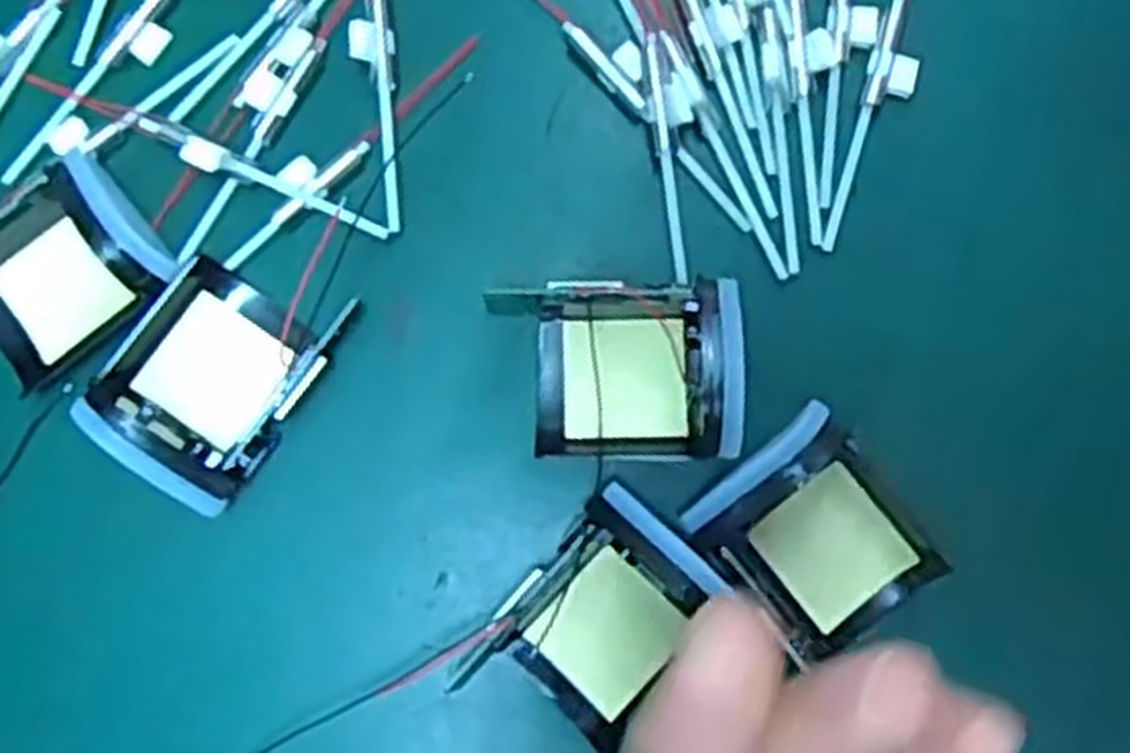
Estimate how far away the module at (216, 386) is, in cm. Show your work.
Opposite edges: (358, 298), (193, 512)
Real size ≈ 5.6 cm
Size in the image = √((358 - 193)² + (512 - 298)²) = 270 px
Focal length ≈ 1170 px
Depth = focal length × real size / size in the image = 1170 × 5.6 / 270 = 24.3 cm
